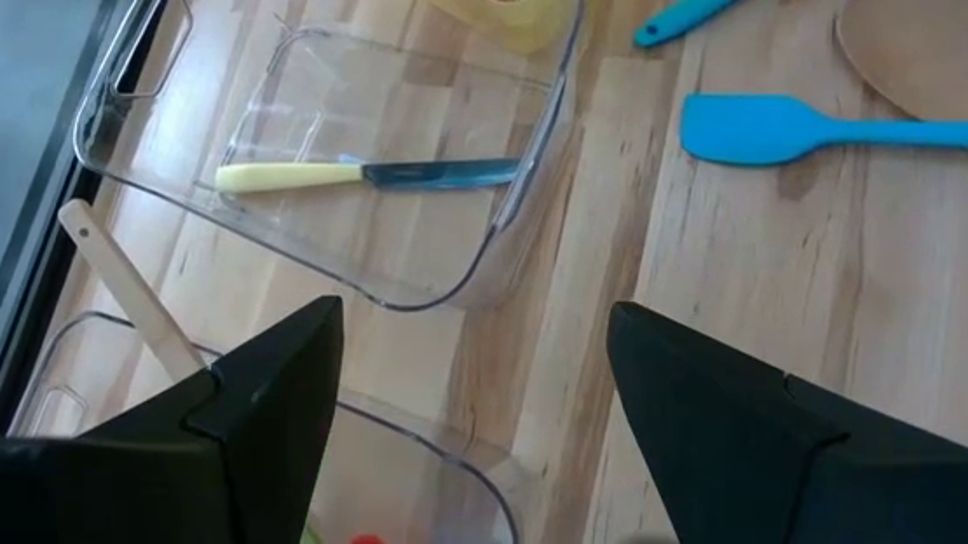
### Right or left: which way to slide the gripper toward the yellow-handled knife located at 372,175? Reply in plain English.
My answer: left.

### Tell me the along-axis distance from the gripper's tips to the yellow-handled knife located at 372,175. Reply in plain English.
Approx. 25.8 centimeters.

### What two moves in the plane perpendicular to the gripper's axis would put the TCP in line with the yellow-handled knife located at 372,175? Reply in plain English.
Go 4.3 centimeters to the left and 3.3 centimeters down.

